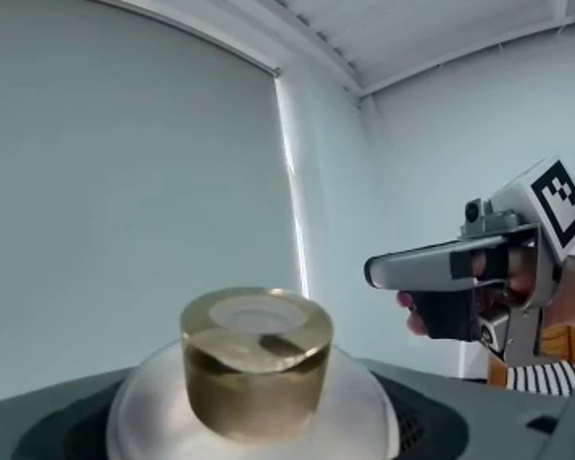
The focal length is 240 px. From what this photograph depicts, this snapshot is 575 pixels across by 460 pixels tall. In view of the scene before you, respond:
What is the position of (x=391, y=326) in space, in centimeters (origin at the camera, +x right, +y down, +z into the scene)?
(99.6, 88.7, 215.2)

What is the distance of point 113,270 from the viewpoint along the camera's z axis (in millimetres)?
734

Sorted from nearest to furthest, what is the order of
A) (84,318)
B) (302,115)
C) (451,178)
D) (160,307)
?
(84,318), (160,307), (302,115), (451,178)

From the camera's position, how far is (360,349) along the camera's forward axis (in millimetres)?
1653

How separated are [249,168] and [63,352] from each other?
1.226 m

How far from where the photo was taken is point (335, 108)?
193.7cm

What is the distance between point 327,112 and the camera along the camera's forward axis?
5.895 feet

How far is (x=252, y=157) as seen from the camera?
138.5 centimetres

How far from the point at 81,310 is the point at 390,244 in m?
2.378

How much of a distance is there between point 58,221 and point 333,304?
142.4 cm

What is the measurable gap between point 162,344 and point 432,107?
278.6 cm

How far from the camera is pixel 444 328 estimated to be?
19.7 cm

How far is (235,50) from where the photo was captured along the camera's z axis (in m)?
1.396

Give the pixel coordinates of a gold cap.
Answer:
(254,360)

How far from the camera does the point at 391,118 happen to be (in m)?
2.330

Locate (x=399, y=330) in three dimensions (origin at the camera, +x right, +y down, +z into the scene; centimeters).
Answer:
(108.0, 92.0, 214.6)

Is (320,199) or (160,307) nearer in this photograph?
(160,307)

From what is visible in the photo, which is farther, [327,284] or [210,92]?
[327,284]
